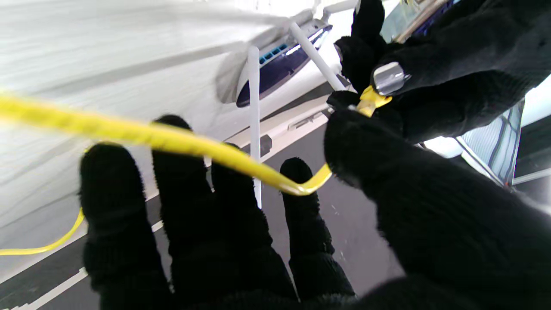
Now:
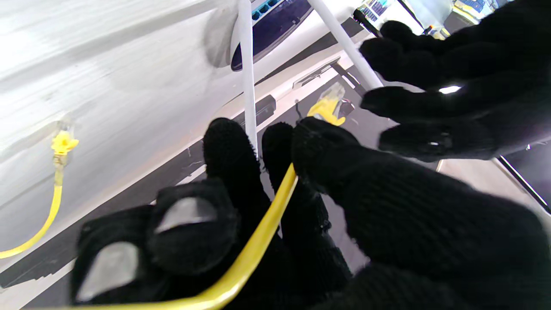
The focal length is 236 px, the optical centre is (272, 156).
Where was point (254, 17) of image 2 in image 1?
[260, 62]
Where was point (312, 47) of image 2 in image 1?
[306, 96]
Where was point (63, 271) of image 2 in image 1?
[41, 301]
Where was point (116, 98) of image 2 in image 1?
[135, 119]
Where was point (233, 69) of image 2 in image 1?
[238, 105]
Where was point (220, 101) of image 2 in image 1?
[221, 136]
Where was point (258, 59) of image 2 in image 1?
[263, 97]
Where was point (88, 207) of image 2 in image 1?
[79, 232]
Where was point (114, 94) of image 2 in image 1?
[135, 114]
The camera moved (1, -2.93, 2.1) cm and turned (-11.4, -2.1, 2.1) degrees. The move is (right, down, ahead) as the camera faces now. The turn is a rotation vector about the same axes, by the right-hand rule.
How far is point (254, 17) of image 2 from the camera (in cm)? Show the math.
Same point in image 1: (260, 62)
Lens distortion: small
With the camera's turn undone = (260, 62) rotated by (11.4, 2.1, -2.1) degrees = (263, 3)
Disparity in y = 3 − 17 = -14 px
Pixels from centre = 3 − 156 = -153 px
Depth = (focal length × move down − pixels from centre × move ahead) / disparity = (236 × (-2.93) − (-153) × 2.1) / (-14) = (-691.48 − (-321.3)) / (-14) = -370.18 / (-14) = 26.4 cm
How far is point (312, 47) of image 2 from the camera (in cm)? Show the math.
Same point in image 1: (306, 96)
Lens distortion: small
With the camera's turn undone = (306, 96) rotated by (11.4, 2.1, -2.1) degrees = (315, 41)
Disparity in y = 41 − 47 = -6 px, too small to triangulate
Depth by eye ≈ 71.3 cm
